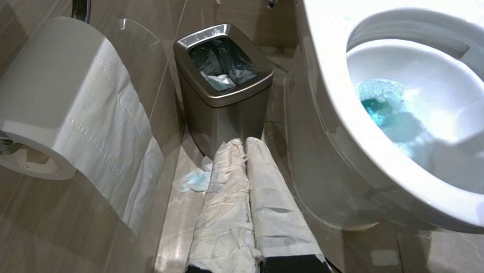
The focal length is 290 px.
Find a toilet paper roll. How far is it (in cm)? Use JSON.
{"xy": [61, 106], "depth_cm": 18.4}
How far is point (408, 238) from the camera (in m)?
0.764
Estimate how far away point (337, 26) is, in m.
0.515
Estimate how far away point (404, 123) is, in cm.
61.8
